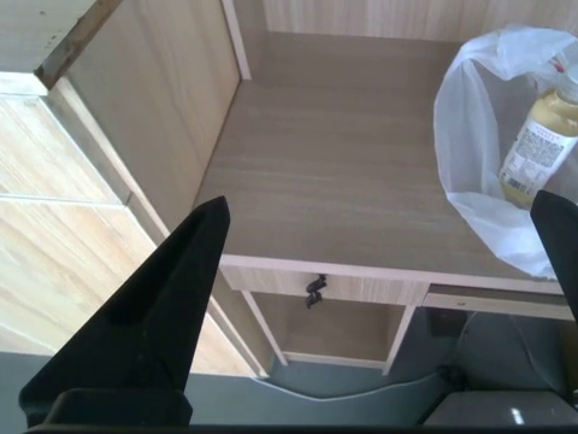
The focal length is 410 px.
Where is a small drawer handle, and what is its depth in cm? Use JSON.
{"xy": [313, 299], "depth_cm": 51.7}
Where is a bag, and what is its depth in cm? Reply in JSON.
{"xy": [508, 64], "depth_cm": 51.9}
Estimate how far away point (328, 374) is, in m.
1.042
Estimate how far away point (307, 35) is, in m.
0.708
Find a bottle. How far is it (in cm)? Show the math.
Position in the image: (562, 112)
Opposite edges: (528, 116), (571, 147)
Span in pixels = sqrt((571 - 528)^2 + (147 - 116)^2) = 53 px
Actual span: about 5.5 cm
Depth = focal length * actual span / span in pixels = 410 * 5.5 / 53 = 42.5 cm
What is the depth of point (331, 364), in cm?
105.5
